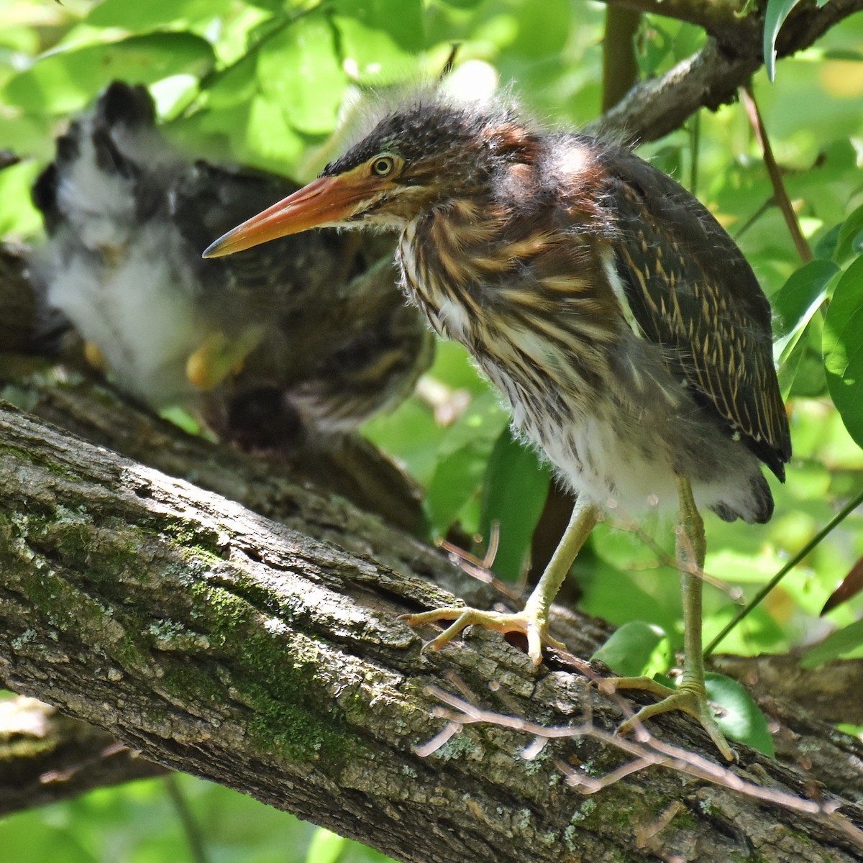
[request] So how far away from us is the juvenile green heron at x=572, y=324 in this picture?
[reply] roughly 486 millimetres
